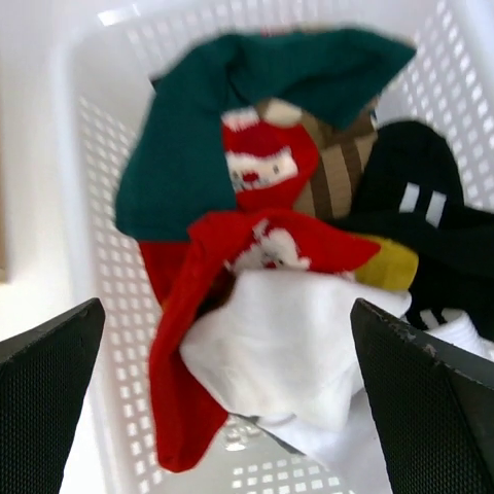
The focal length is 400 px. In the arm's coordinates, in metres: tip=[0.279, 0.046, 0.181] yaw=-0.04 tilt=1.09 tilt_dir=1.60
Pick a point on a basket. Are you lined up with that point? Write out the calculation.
Basket: at (458, 86)
Where the gripper would land if lowered straight down: (245, 315)
Gap right in the image ≈ 0.133 m
Gap up in the image ≈ 0.141 m
Image right, in the arm's axes = (cos(yaw), sin(yaw)) = (cos(-0.04), sin(-0.04)) = (0.999, -0.040)
Image up, in the arm's axes = (-sin(yaw), cos(yaw)) = (0.040, 0.999)
Move = gap right × image right + gap up × image up = 0.133 × (0.999, -0.040) + 0.141 × (0.040, 0.999) = (0.139, 0.136) m
Target = tip + move = (0.279, 0.046) + (0.139, 0.136) = (0.418, 0.182) m
Length of the move = √(0.139² + 0.136²) = 0.194 m
Lined up (within 0.02 m)? 0.194 ≥ 0.02, so no
